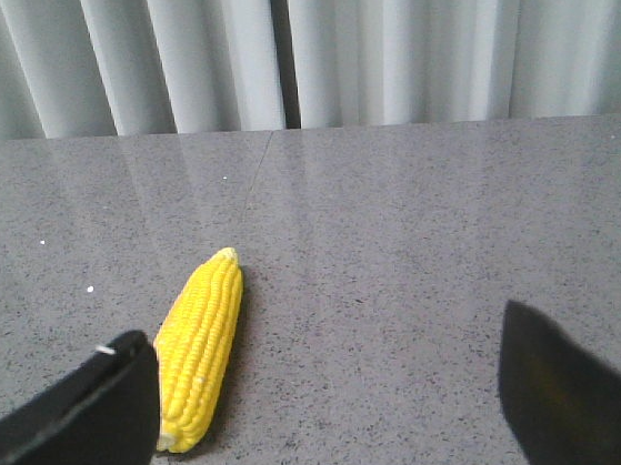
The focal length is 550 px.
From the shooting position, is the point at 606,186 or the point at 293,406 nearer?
the point at 293,406

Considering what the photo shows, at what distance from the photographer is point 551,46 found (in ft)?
2.215

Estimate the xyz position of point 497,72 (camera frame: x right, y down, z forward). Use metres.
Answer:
(0.236, -0.203, 0.686)

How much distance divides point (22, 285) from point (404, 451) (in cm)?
35.9

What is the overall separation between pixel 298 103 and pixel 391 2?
0.592 feet

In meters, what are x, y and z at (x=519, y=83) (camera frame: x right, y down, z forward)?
(0.273, -0.195, 0.709)

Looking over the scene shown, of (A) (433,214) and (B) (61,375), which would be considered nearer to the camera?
(B) (61,375)

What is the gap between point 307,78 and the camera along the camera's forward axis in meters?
0.720

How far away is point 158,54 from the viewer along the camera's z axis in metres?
0.741

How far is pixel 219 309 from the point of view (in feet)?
1.260

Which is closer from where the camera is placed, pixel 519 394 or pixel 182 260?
pixel 519 394

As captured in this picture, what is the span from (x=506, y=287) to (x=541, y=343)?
0.355m

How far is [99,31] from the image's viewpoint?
69.8 cm

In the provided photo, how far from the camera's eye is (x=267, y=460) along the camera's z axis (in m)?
0.327

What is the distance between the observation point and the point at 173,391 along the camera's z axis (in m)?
0.320

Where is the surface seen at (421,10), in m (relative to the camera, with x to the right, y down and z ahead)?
(0.135, -0.271, 0.660)

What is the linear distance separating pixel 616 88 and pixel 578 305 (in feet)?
1.389

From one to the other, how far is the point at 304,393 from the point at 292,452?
0.043 metres

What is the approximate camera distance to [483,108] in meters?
0.709

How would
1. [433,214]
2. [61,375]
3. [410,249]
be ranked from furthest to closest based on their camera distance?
[433,214] → [410,249] → [61,375]

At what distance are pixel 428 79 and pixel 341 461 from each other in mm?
532

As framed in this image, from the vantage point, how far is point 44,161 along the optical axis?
28.42 inches

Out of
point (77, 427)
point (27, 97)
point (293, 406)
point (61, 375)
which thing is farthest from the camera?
point (27, 97)
